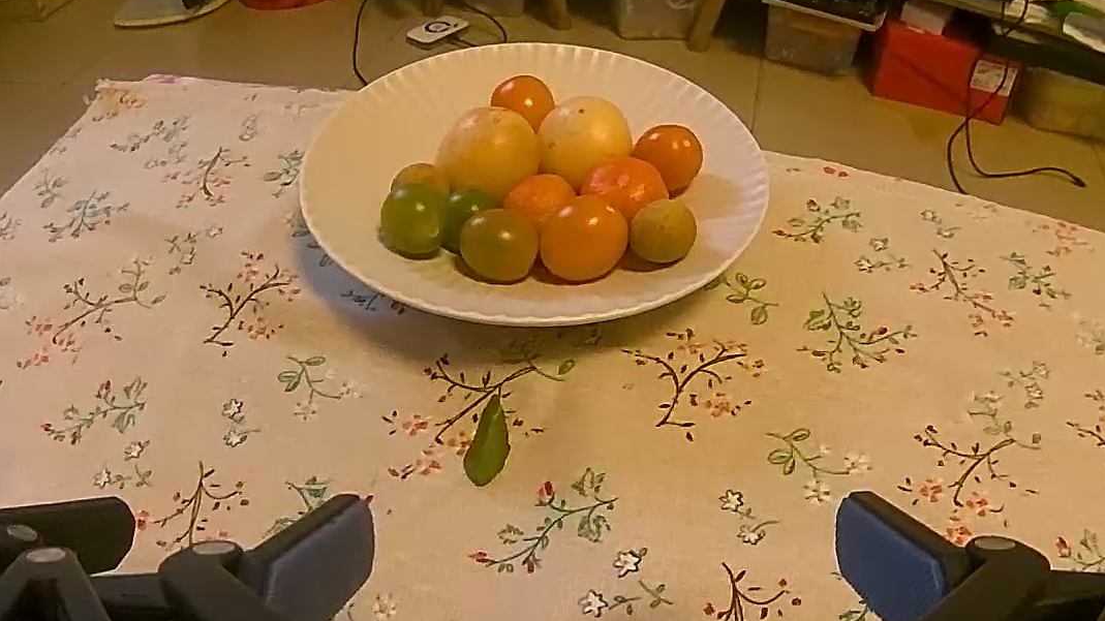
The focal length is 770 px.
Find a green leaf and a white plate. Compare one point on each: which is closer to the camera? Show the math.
Green leaf: pixel (487, 454), depth ≈ 27.7 cm
White plate: pixel (395, 123), depth ≈ 36.8 cm
Comparison: 27.7 < 36.8
Answer: green leaf
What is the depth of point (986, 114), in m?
1.066
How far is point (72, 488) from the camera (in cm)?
24.9
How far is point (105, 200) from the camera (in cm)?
35.9
